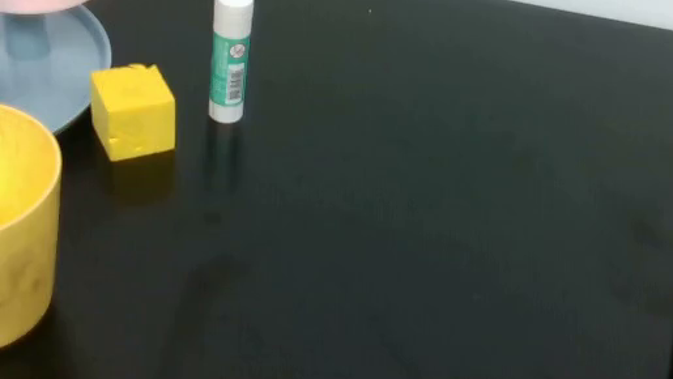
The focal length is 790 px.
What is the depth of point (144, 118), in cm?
37.5
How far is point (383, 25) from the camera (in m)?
0.525
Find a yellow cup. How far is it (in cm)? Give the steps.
Location: (30, 152)
Opposite edges: (30, 116), (30, 328)
Size in the image = 328 - 116 = 212 px
Real size ≈ 8.3 cm
Depth = focal length * real size / size in the image = 790 * 8.3 / 212 = 30.9 cm
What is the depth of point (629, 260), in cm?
41.4
